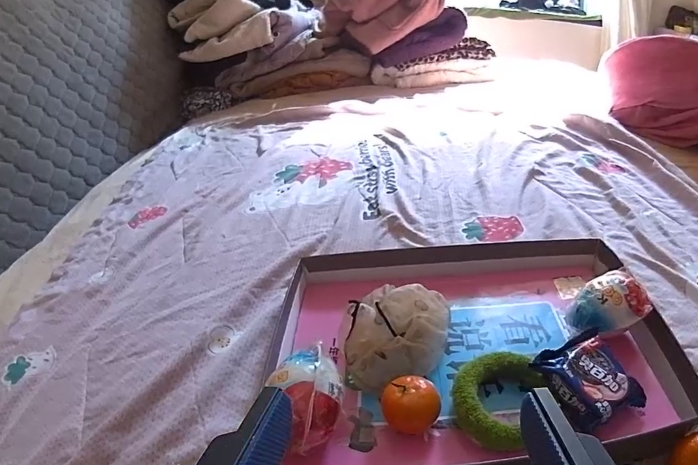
> Check whether the width of the tangerine @ (410, 399) is under 2.6 centimeters.
no
> Measure how far the tray @ (509, 292) and the tangerine @ (410, 399) are from each other. Report lengths in centimeters.
Roughly 16.7 centimeters.
> Which one is closer to the lens, the tangerine @ (410, 399) or the tray @ (509, 292), in this image?
I'd say the tangerine.
